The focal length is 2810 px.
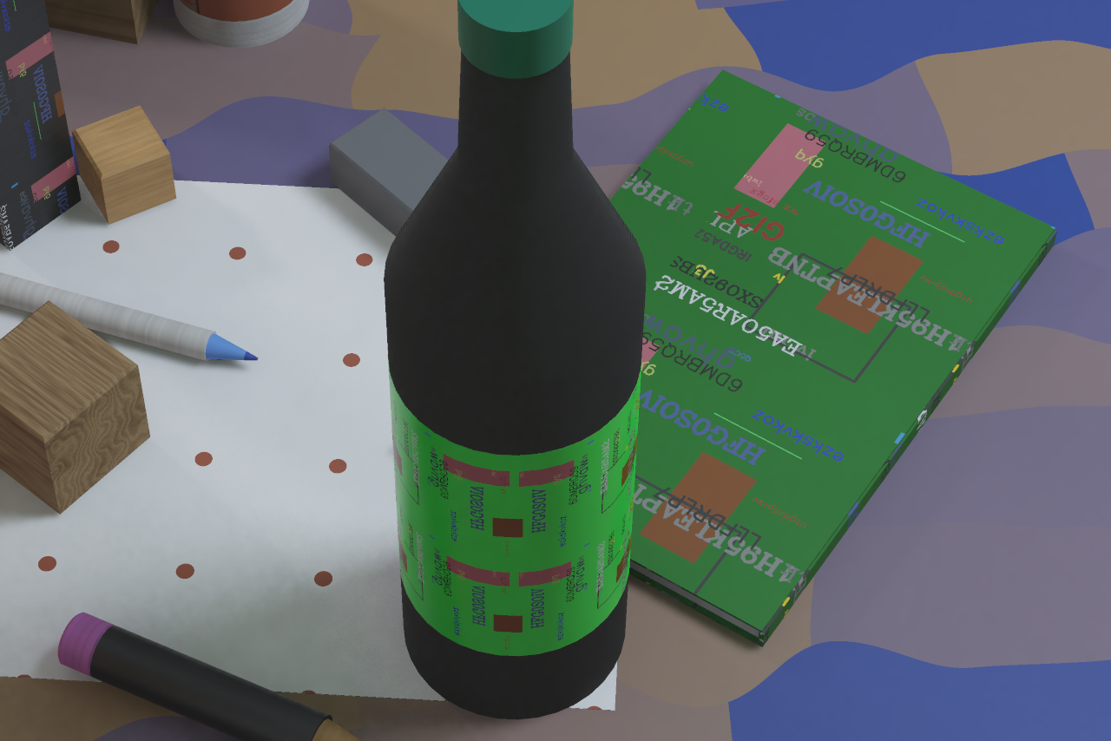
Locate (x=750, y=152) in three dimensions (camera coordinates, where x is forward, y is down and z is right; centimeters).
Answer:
(108.0, -8.4, 7.5)

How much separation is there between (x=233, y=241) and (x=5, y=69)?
0.379ft

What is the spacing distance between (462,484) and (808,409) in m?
0.208

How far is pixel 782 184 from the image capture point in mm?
1070

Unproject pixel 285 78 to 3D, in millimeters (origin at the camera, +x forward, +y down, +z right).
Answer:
(1114, -116, -107)

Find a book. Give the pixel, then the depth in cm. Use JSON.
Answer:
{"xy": [793, 337], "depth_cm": 102.4}

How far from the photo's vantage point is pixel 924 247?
1051 mm

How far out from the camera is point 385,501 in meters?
0.989

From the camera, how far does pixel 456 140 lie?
1.095 meters

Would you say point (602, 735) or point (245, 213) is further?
point (245, 213)

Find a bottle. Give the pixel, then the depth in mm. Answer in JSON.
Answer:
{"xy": [515, 387], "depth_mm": 791}

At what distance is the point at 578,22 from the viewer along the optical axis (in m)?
1.135

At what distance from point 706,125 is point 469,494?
0.972 feet

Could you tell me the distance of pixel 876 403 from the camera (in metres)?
1.006

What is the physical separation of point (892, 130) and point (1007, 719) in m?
0.267

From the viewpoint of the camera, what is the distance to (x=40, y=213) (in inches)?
41.62

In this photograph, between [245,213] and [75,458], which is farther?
[245,213]

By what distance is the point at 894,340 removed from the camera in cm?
102.4
